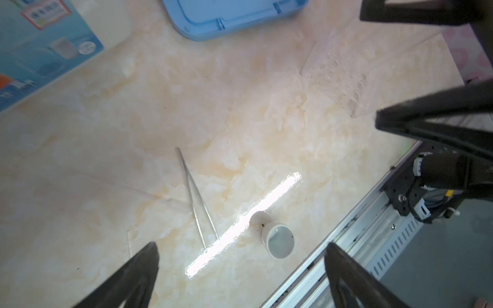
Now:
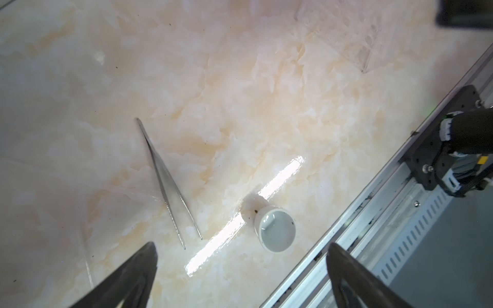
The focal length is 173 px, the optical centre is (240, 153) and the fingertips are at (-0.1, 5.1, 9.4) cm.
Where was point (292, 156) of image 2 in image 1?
[293, 182]
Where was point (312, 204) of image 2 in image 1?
[308, 222]
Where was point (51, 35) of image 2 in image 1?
[121, 82]
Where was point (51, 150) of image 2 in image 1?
[113, 168]
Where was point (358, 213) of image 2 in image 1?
[344, 232]
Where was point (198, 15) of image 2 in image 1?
[227, 70]
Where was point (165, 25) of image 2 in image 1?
[202, 77]
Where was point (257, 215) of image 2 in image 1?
[264, 228]
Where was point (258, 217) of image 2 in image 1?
[265, 230]
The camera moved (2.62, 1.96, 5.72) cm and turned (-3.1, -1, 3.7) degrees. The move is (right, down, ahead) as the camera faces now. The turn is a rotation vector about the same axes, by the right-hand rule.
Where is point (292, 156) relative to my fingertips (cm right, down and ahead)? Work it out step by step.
In image 1: (293, 182)
Lens distortion: small, but non-square pixels can throw off triangulation
Estimated depth ≈ 22.9 cm
Right of the camera = (x − centre x) × depth ÷ focal length = (292 − 240) × 22.9 ÷ 173 = 6.9 cm
Down from the camera = (y − centre y) × depth ÷ focal length = (156 − 153) × 22.9 ÷ 173 = 0.4 cm
Offset = (right, down, depth) − fingertips = (6.9, 0.4, 22.9) − (-0.1, 5.1, 9.4) = (7.0, -4.7, 13.5) cm
Would closing now pinch that exact spot? no
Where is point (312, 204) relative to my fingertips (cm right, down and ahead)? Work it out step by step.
In image 1: (308, 222)
Lens distortion: small
Without the rotation = (308, 222) rotated by (3.1, 1, -3.7) degrees = (314, 207)
Shift in y = 207 − 204 = 3 px, too small to triangulate
Estimated depth ≈ 23.4 cm
Right of the camera ≈ 9.8 cm
Down from the camera ≈ 6.5 cm
Offset = (right, down, depth) − fingertips = (9.8, 6.5, 23.4) − (-0.1, 5.1, 9.4) = (9.9, 1.4, 14.0) cm
Would closing now pinch that exact spot? no
